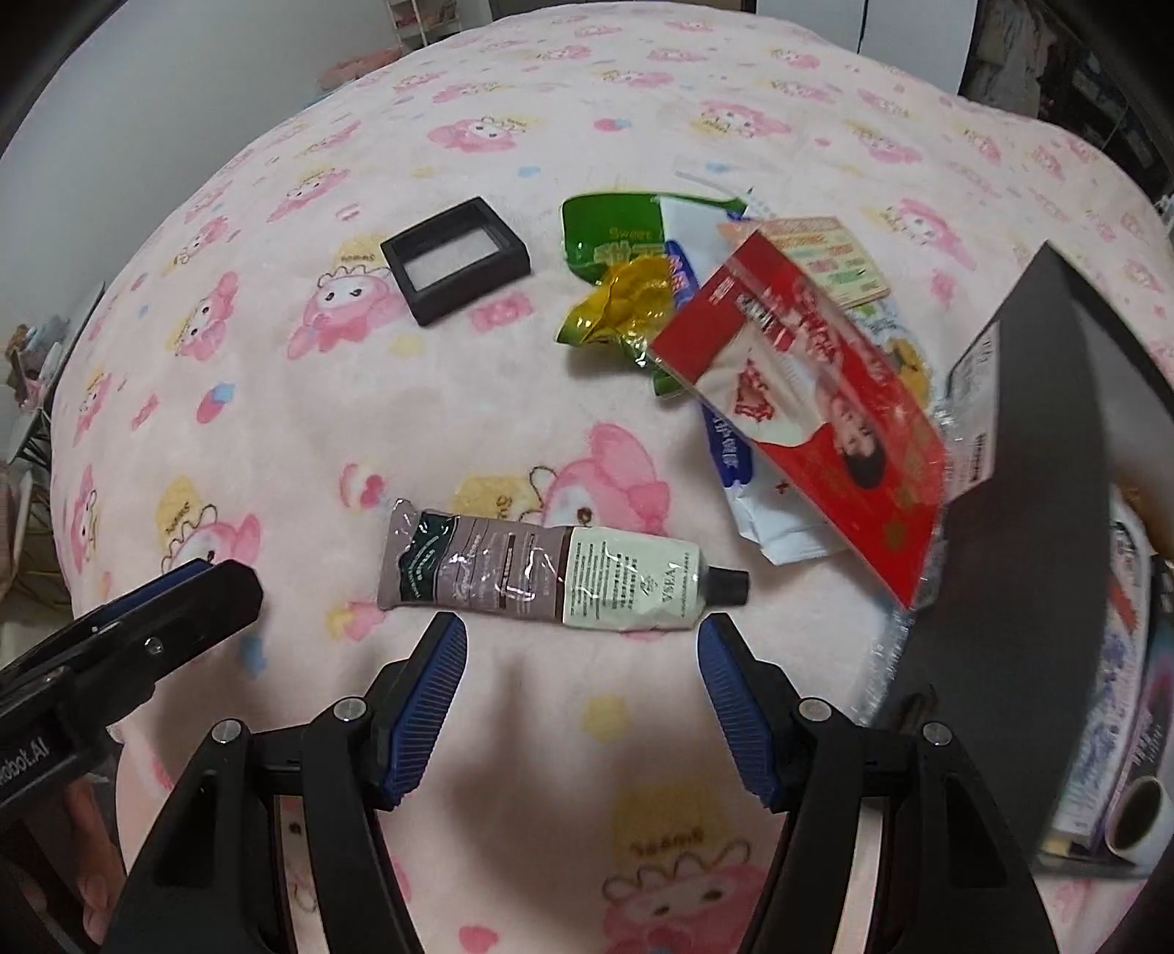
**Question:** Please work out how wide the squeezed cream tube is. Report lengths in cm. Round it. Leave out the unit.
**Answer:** 4

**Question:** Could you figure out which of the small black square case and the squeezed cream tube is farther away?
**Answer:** small black square case

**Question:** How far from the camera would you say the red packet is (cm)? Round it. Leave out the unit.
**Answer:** 14

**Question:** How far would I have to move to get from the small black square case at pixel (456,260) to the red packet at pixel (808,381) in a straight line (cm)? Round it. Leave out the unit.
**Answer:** 19

